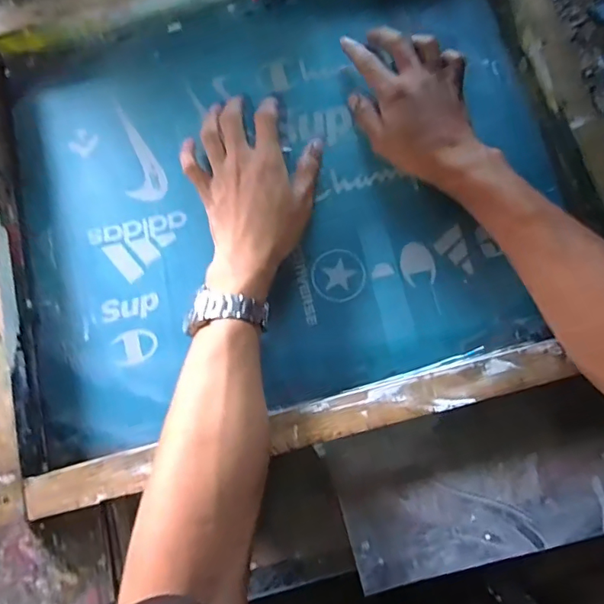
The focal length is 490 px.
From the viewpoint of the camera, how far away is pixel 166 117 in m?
0.47

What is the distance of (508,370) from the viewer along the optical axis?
0.38 metres

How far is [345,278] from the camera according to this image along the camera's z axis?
1.428 ft

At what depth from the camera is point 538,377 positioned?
0.38 meters

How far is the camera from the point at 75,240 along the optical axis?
447mm

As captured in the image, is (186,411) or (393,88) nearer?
(186,411)

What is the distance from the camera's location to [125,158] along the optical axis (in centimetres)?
46.2

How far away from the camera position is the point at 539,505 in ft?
1.30

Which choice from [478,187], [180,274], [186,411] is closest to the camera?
[186,411]

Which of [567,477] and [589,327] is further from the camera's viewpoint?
[567,477]

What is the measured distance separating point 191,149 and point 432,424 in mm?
320

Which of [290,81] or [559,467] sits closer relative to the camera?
[559,467]

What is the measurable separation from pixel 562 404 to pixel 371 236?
0.21 meters

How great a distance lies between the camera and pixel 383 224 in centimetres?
44.4

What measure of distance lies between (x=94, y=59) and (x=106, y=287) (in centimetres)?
23.8

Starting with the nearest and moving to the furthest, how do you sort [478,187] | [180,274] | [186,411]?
1. [186,411]
2. [478,187]
3. [180,274]

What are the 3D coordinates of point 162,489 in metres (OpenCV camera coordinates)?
(-0.088, 0.118, 0.313)

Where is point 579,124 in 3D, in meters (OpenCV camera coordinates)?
(0.235, -0.151, 0.407)

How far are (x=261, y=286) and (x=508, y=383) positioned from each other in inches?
8.08

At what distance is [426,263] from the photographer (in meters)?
0.43

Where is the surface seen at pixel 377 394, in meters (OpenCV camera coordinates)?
(0.059, 0.071, 0.381)

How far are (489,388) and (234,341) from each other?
0.652ft

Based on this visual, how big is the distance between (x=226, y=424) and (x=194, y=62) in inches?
14.16
